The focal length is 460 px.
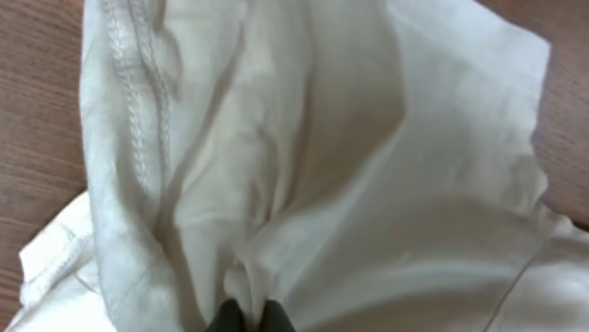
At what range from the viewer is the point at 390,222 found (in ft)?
0.719

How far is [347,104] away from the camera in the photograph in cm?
19.6

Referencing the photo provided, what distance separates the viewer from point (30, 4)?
159 mm

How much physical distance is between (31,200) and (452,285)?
20.6cm

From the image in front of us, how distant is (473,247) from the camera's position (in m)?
0.241

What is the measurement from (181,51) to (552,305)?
0.795 ft

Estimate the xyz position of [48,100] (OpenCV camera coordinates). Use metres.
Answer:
(-0.098, -0.026, 0.175)

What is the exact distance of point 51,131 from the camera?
0.181 metres

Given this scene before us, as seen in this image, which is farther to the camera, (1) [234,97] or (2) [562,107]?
(2) [562,107]

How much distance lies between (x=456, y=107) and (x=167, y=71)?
0.431 feet

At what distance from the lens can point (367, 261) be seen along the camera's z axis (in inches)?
8.48

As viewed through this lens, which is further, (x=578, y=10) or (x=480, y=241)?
(x=480, y=241)

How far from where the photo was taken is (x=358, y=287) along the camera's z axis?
0.710 feet

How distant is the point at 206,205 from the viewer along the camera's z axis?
174mm

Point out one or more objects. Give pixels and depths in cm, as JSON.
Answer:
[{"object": "cloth", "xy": [370, 117], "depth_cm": 20.1}]

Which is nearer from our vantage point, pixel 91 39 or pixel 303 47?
pixel 91 39

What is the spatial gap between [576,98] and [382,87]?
0.346 feet

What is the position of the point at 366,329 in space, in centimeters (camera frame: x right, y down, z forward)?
(3.3, 7.8, 22.3)
